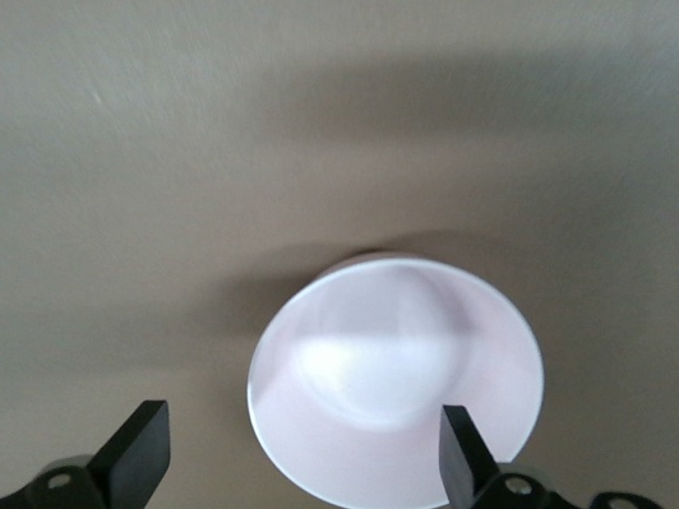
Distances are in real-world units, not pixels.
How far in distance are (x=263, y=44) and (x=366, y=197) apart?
0.077 meters

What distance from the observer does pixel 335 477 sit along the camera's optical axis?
0.222 metres

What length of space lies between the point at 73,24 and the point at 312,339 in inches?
6.69

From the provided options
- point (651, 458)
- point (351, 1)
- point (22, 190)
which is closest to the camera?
point (351, 1)

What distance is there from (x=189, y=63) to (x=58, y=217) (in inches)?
3.65

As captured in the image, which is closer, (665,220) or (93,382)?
(665,220)

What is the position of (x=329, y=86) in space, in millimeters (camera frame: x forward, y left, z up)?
(207, 4, 71)

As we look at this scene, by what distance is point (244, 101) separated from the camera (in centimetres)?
20.8

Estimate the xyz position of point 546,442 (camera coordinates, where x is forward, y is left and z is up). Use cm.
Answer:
(26.2, -11.0, -9.9)

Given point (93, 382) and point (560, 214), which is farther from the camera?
point (93, 382)

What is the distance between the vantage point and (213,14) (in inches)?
7.78

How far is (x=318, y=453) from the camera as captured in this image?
8.89 inches

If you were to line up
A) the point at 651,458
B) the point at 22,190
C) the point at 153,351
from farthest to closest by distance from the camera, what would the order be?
the point at 651,458 > the point at 153,351 > the point at 22,190

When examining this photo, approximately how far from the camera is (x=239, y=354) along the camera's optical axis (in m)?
0.244

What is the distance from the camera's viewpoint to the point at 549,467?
0.266m

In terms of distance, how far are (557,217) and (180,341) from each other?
0.614 feet

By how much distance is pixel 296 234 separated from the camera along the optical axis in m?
0.226

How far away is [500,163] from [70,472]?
191 millimetres

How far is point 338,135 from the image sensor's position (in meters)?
0.213

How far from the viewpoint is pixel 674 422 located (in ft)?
0.849

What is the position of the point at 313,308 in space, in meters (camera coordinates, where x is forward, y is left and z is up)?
(0.233, 0.012, -0.025)

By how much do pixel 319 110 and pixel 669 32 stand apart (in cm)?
14.8
